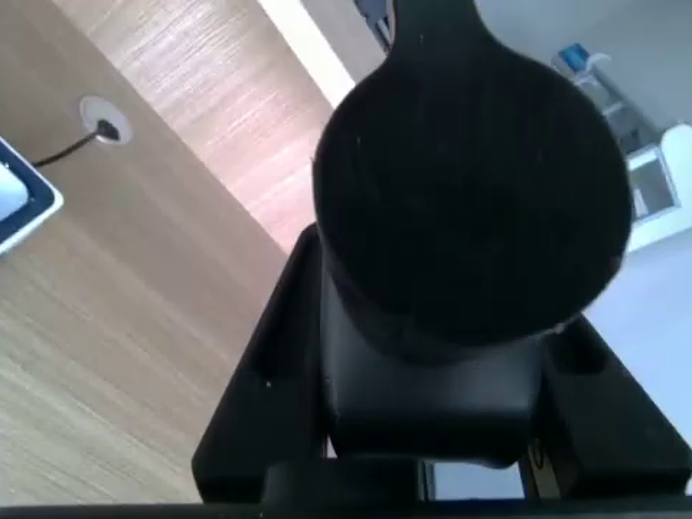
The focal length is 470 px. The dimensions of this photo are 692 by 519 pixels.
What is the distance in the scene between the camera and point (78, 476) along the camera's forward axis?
0.340 metres

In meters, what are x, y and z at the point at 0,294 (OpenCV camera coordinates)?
(-0.240, 0.025, 0.329)

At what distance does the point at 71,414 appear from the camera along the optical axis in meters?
0.346

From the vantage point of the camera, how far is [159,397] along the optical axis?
41.0cm

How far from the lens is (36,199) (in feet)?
1.212

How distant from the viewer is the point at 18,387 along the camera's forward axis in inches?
12.66

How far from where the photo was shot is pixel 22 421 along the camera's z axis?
317 millimetres

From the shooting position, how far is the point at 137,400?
392 mm

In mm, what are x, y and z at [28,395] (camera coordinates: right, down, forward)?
(-218, 94, 325)

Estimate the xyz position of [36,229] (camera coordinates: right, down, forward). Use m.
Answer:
(-0.240, -0.023, 0.367)

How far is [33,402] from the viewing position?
0.326 metres

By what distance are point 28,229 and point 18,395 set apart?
0.399 ft

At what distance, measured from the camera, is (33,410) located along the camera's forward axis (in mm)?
325

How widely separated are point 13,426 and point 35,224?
147 mm
